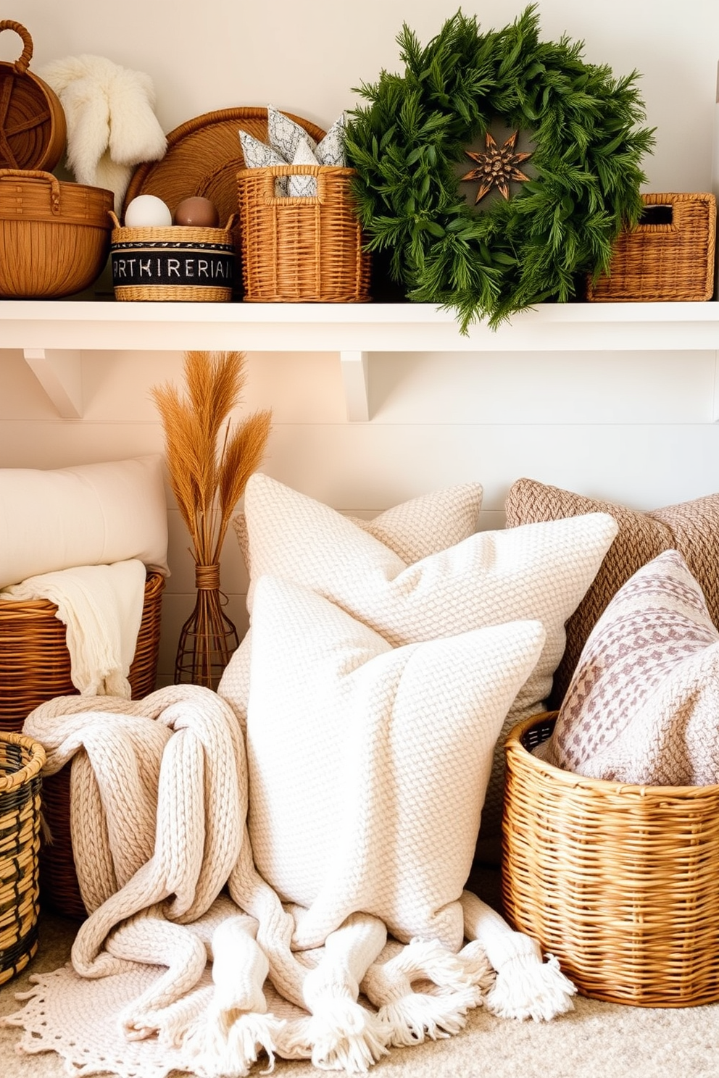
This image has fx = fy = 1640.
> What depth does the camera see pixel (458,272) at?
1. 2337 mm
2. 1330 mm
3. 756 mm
1
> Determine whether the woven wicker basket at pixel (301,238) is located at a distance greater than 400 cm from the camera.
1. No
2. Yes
1
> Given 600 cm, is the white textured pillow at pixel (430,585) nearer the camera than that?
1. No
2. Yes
2
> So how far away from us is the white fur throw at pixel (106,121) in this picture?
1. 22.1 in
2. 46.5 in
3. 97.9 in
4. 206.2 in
3
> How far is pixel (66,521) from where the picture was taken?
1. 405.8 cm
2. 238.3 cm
2
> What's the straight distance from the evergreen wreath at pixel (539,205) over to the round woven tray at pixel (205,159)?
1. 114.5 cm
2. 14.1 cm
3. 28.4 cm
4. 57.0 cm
4
